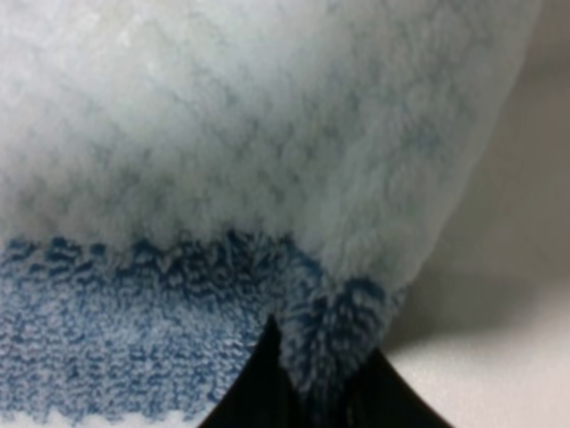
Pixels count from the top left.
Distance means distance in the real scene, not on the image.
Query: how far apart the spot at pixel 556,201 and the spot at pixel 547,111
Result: 0.6 inches
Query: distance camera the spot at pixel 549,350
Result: 4.2 inches
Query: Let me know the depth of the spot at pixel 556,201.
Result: 3.7 inches
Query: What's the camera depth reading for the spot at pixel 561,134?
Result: 3.5 inches
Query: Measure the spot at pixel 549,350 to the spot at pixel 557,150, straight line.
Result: 1.6 inches
